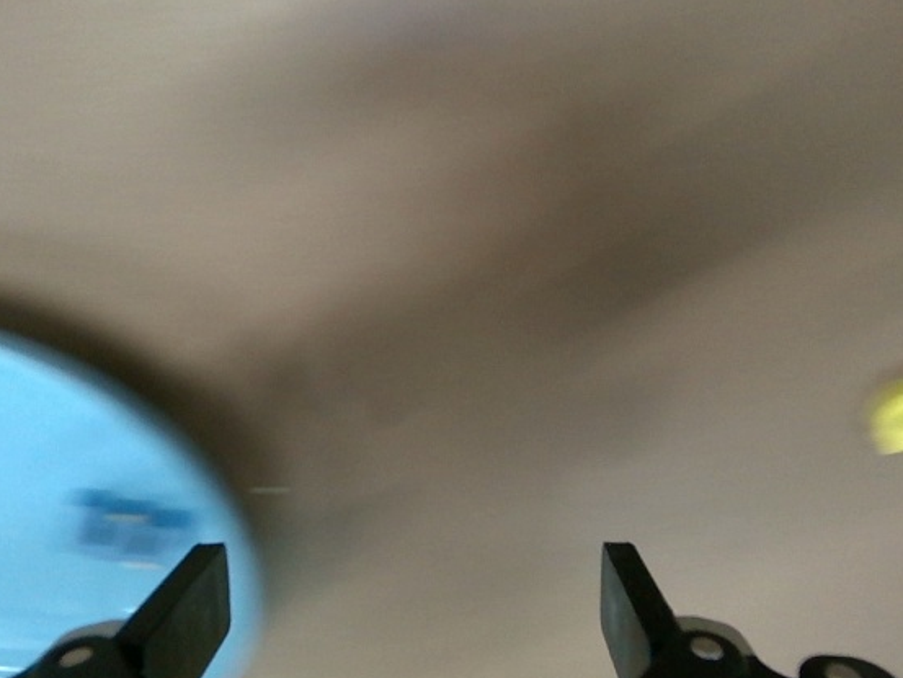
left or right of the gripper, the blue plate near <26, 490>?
left
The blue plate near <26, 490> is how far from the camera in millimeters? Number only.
216
